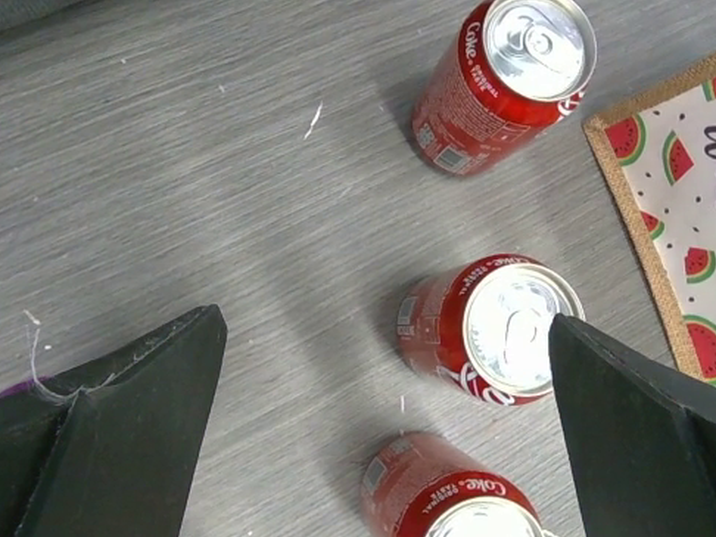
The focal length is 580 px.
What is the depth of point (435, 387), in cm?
33.9
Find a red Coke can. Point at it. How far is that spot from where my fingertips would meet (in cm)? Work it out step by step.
Where the fingertips would meet: at (384, 322), depth ~ 14.9 cm
Red Coke can: at (473, 323), depth ~ 23.0 cm
Ahead = object depth - fingertip depth = 23.0 - 14.9 = 8.1 cm
Right of the fingertips ~ 3.4 cm
Down from the fingertips ~ 1.0 cm
Distance = sqrt(ahead**2 + right**2 + down**2) = sqrt(8.1**2 + 3.4**2 + 1.0**2) = 8.8 cm
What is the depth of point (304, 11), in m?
0.35
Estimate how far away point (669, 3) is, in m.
0.41
